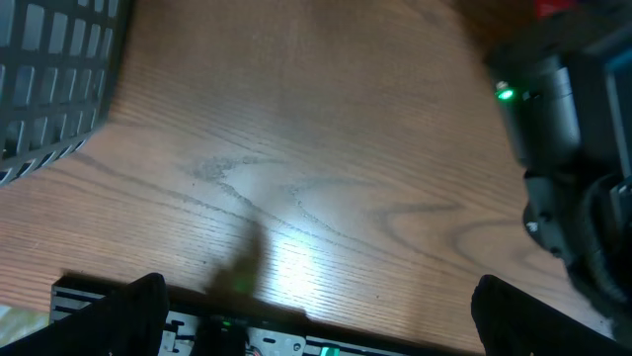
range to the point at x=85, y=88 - 0.269 m
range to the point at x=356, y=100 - 0.350 m
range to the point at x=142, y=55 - 0.323 m
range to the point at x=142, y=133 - 0.342 m
